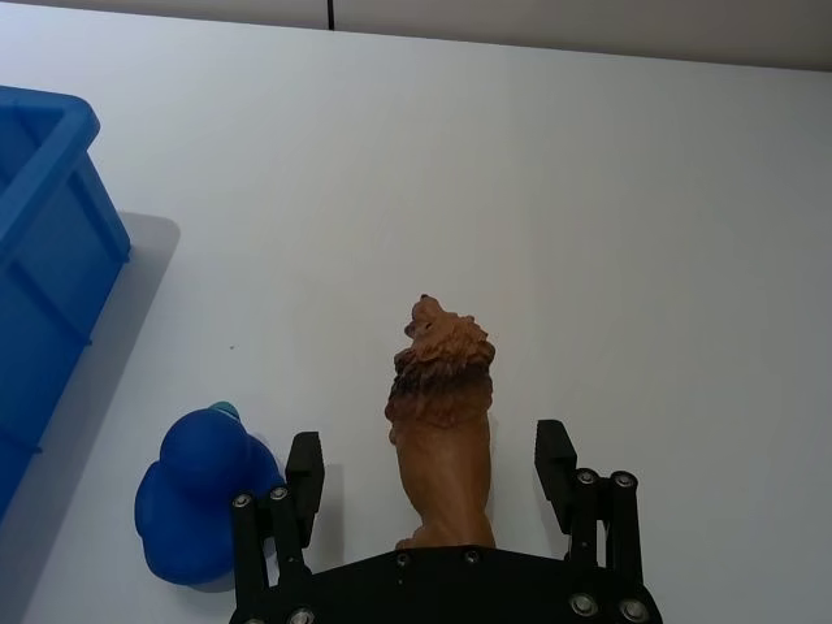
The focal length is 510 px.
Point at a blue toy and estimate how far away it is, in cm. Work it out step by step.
Position in the image: (209, 462)
Opposite edges: (155, 573), (243, 429)
Apparent span = √((243 − 155)² + (573 − 429)²) = 169 px
Actual span ≈ 5.1 cm
Depth = focal length × actual span / apparent span = 510 × 5.1 / 169 = 15.4 cm
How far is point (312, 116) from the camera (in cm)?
32.4
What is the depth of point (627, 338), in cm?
24.1
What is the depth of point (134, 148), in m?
0.295
